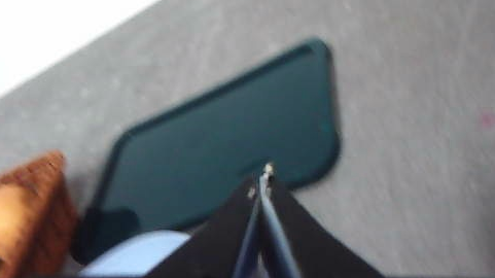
How far does the basket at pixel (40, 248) sit to either side of the jaws (metres)?
0.183 m to the left.
What distance separates the basket from the camera (metres)?
About 0.389 m.
wrist camera vertical offset from the gripper axis to the basket
[metres]
0.186 m down.
